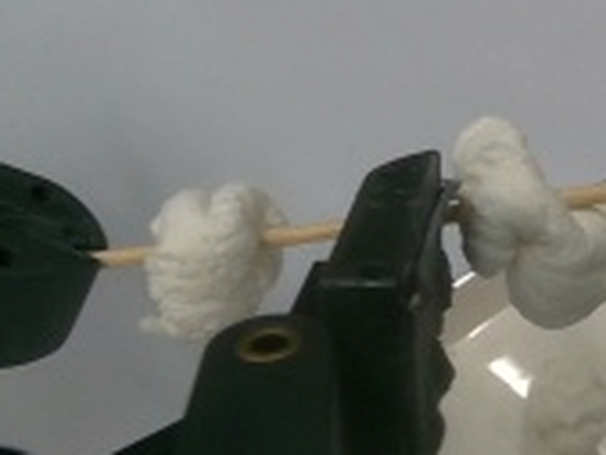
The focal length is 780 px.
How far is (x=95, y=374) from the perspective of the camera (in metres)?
0.242

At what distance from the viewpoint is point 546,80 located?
0.965 feet

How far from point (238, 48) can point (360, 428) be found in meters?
0.270

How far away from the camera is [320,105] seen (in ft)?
0.988

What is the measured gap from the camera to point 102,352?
0.246 metres

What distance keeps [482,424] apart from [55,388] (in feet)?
0.393

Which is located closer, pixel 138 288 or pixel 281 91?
pixel 138 288

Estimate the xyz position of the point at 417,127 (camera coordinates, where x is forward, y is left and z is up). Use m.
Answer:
(0.287, -0.043, 0.037)

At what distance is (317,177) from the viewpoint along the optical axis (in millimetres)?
278

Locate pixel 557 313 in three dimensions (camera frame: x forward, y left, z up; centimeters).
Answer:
(12.0, -4.0, -1.4)

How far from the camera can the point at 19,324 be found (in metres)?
0.142

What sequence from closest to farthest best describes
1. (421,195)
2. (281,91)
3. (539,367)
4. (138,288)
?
(421,195) → (539,367) → (138,288) → (281,91)

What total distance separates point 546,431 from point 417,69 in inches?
6.24

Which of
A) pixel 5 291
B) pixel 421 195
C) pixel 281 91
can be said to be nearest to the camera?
pixel 421 195

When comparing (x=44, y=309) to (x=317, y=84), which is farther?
(x=317, y=84)

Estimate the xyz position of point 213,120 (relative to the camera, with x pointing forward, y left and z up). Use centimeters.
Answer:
(30.4, 3.2, 4.0)

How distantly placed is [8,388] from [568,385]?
157 millimetres

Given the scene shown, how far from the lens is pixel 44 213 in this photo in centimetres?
14.5

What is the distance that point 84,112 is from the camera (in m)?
0.315

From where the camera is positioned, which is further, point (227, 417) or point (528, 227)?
point (528, 227)

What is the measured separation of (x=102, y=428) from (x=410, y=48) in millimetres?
182

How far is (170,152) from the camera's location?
0.295 metres

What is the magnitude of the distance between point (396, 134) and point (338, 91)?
3.3 cm
